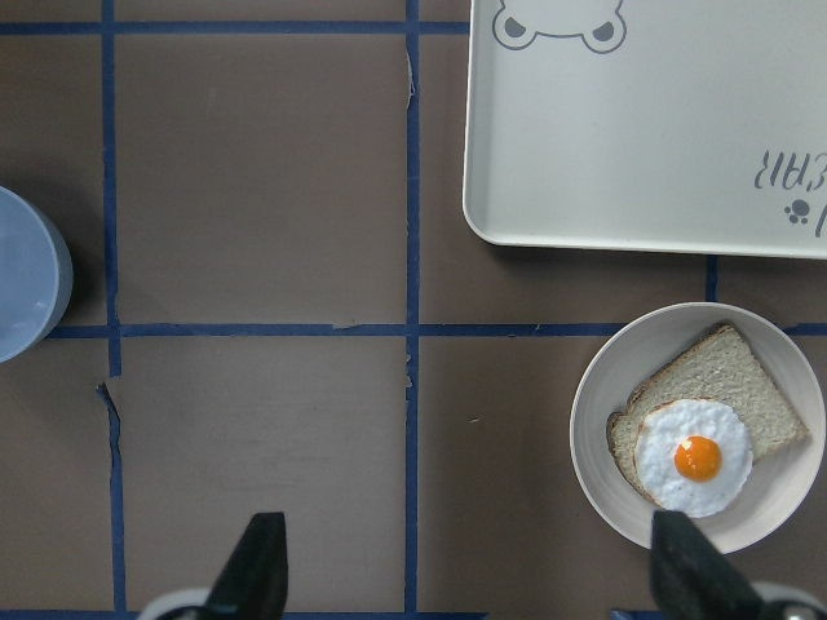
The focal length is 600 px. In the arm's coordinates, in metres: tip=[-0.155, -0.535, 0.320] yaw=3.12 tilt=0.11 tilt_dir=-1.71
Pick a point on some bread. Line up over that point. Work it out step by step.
Bread: at (719, 368)
Where the gripper would land: (431, 381)
Offset right in the image ≈ 0.222 m
Offset up in the image ≈ 0.009 m
Image right, in the arm's axes = (cos(yaw), sin(yaw)) = (cos(3.12), sin(3.12)) = (-1.000, 0.022)
Image up, in the arm's axes = (-sin(yaw), cos(yaw)) = (-0.022, -1.000)
Move = offset right × image right + offset up × image up = 0.222 × (-1.000, 0.022) + 0.009 × (-0.022, -1.000) = (-0.222, -0.004) m
Target = tip + move = (-0.155, -0.535) + (-0.222, -0.004) = (-0.377, -0.539) m
Length of the move = √((-0.222)² + (-0.004)²) = 0.222 m
Lined up before the move (within 0.02 m)? 0.222 ≥ 0.02, so no
